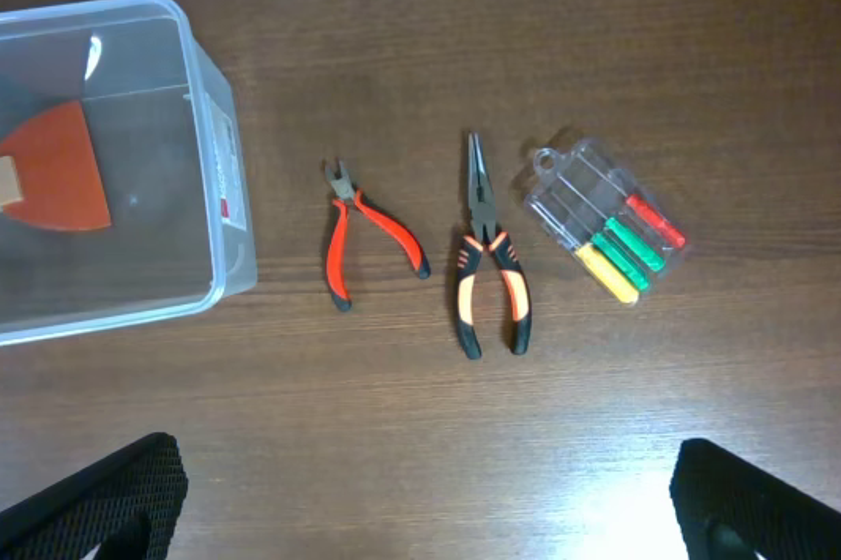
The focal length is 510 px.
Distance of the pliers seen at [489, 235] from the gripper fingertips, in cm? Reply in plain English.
That's about 29.9 centimetres.
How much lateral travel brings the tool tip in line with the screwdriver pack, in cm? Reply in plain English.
12.8 centimetres right.
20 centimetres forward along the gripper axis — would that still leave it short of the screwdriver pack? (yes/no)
yes
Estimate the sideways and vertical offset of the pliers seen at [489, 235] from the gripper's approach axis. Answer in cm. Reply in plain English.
The gripper should go 4.4 centimetres right and 6.2 centimetres down.
